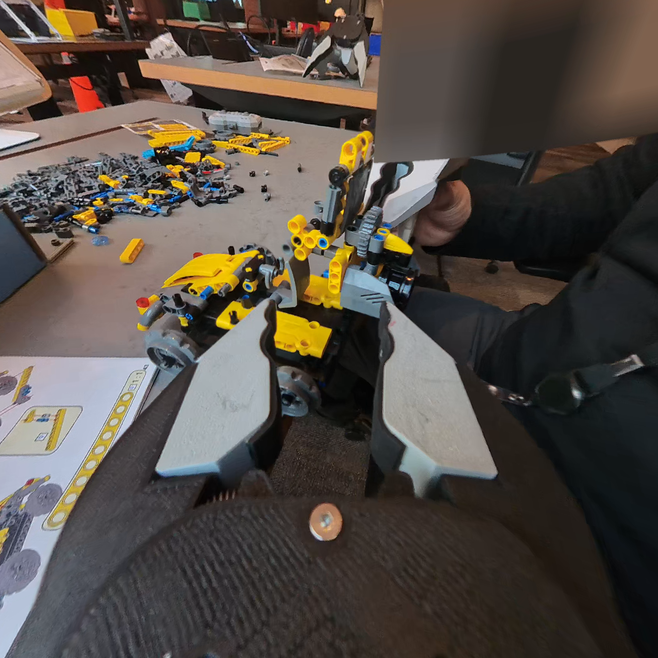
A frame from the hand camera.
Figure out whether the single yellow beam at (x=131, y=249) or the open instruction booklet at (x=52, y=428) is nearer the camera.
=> Should be the open instruction booklet.
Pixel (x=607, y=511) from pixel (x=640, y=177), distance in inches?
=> That's roughly 12.7 inches.
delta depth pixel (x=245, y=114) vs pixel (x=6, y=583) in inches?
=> Something like 18.8 inches.
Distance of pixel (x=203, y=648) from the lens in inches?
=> Roughly 1.5 inches from the viewpoint.
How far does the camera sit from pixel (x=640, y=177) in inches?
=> Estimated at 11.0 inches.
